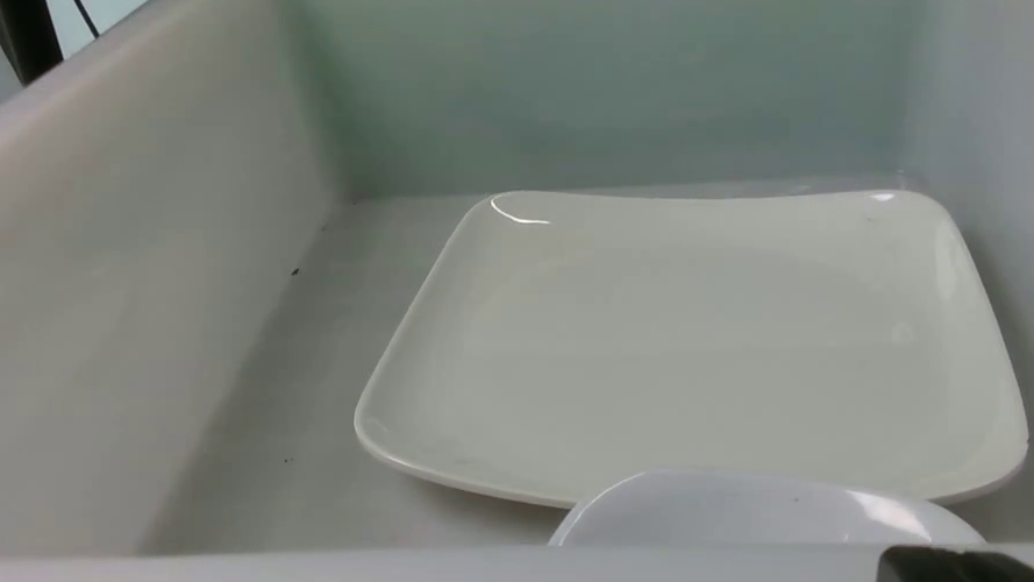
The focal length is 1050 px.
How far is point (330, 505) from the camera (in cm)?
38.6
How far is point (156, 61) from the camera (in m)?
0.42
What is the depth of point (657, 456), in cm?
39.3
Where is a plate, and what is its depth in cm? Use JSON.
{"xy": [697, 343], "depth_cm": 46.0}
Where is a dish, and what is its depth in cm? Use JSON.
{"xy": [767, 505], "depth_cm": 32.0}
